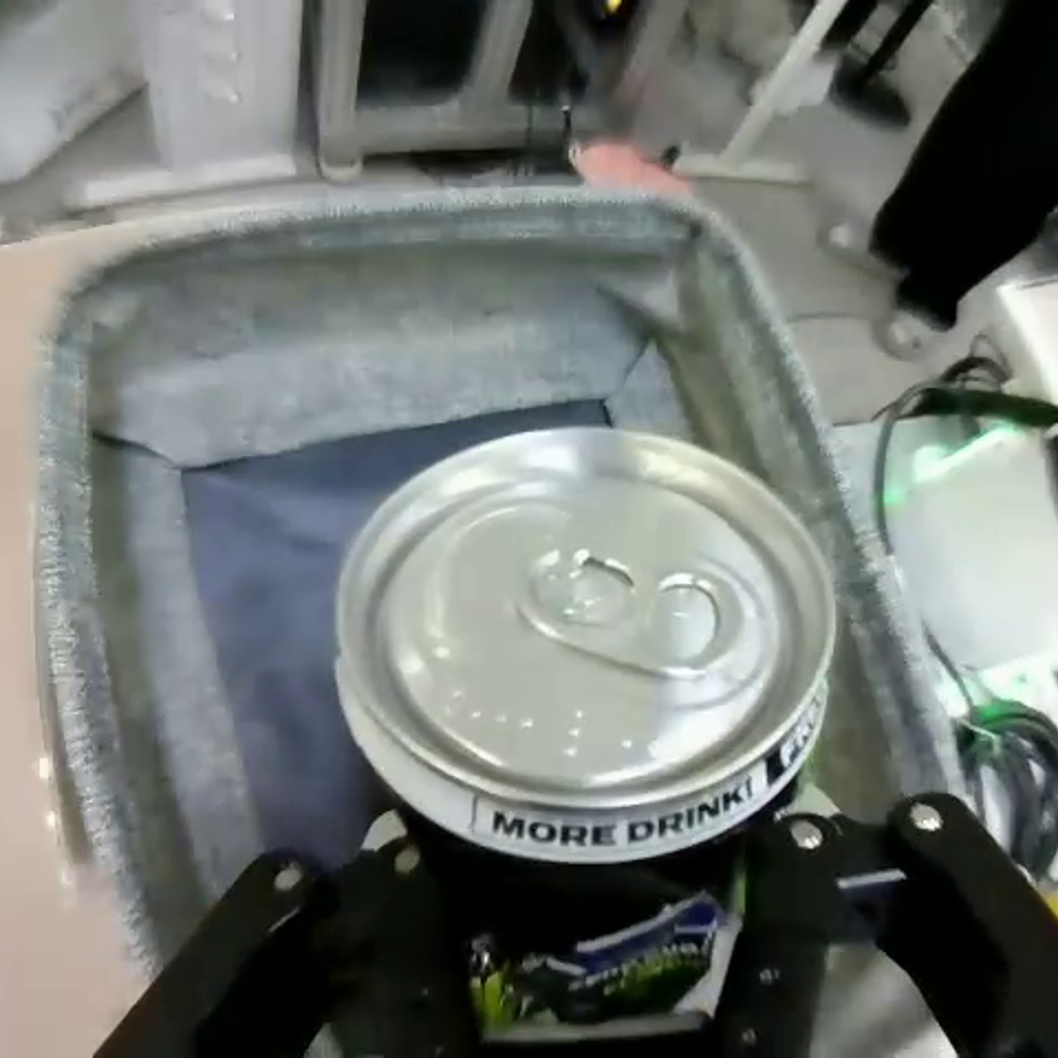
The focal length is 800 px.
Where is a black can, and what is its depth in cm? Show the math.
Position in the image: (585, 640)
Opposite edges: (351, 729), (818, 729)
Size in the image = 818 - 351 = 467 px
Physical size ≈ 6.2 cm
Depth = focal length · physical size / size in the image = 800 · 6.2 / 467 = 10.6 cm
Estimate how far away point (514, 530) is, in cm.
10.9
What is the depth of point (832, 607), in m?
0.104
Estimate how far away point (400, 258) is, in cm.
24.6
